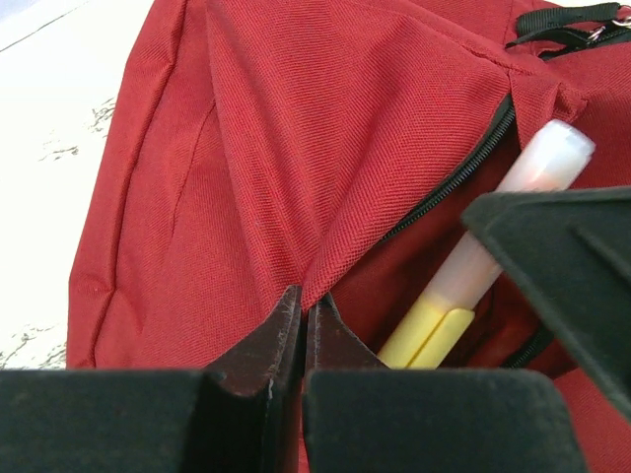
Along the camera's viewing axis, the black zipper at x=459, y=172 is 161 millimeters out.
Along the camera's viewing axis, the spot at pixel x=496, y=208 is 136 millimeters out.
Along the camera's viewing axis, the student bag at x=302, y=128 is 170 millimeters out.
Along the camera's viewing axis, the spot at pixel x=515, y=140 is 174 millimeters out.
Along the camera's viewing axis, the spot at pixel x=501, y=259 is 135 millimeters out.
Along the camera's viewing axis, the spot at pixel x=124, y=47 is 332 millimeters out.
